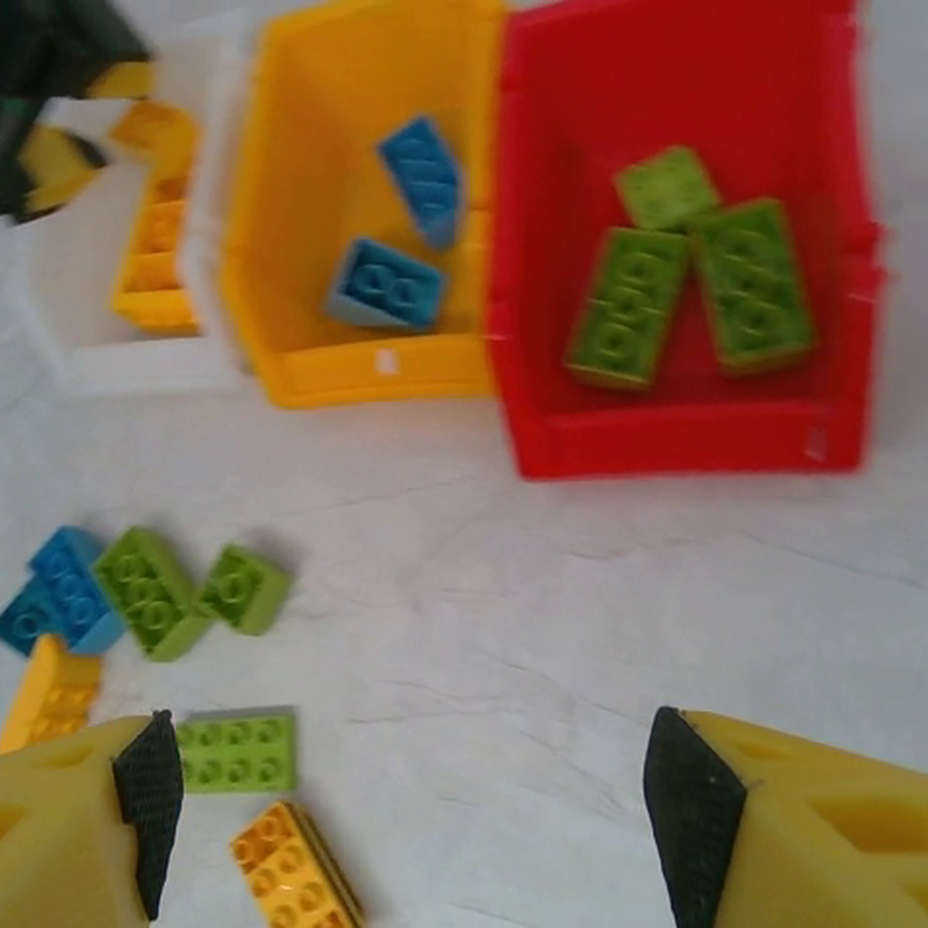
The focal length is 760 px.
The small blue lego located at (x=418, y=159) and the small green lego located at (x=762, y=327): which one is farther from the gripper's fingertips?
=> The small blue lego
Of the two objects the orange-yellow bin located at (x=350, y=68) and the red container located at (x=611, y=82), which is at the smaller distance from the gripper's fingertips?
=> The red container
